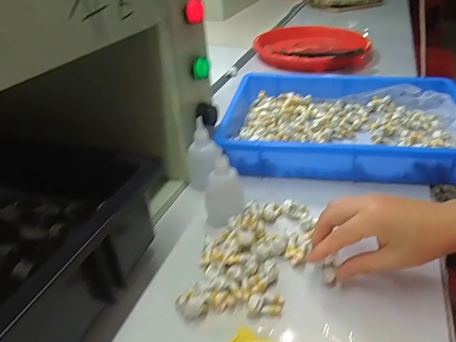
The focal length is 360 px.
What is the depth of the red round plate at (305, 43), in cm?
90.7
